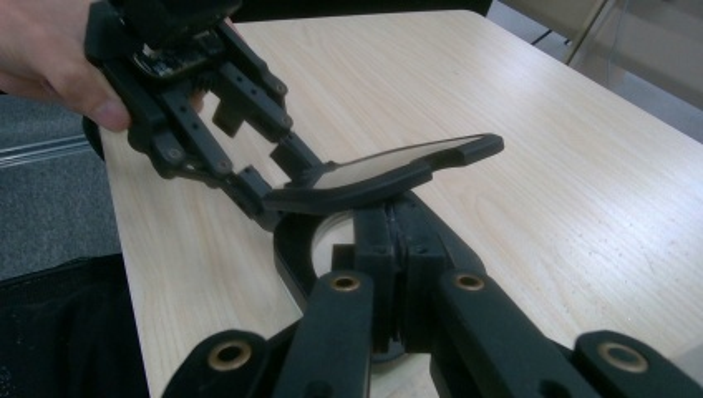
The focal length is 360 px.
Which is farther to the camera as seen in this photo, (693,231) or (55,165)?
(55,165)

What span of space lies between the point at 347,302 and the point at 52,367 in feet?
1.01

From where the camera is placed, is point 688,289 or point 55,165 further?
point 55,165

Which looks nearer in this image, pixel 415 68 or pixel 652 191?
pixel 652 191

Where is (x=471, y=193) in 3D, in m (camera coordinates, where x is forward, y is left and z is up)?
(0.308, -0.103, 0.005)

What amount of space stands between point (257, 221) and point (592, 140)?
15.19 inches

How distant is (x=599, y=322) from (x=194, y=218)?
0.925 feet

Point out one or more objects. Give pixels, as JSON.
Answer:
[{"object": "lid", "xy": [390, 169]}]

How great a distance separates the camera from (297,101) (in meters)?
0.36

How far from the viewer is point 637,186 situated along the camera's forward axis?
1.150 feet

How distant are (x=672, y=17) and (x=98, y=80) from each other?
65.28 inches

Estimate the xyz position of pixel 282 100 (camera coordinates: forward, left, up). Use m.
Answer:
(0.218, 0.041, 0.060)

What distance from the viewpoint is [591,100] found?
46.4 centimetres

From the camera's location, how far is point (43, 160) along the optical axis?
1.12m

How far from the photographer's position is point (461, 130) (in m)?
0.37

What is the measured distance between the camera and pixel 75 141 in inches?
46.82

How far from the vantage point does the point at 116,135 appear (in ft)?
0.97

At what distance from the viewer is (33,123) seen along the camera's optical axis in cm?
122.6
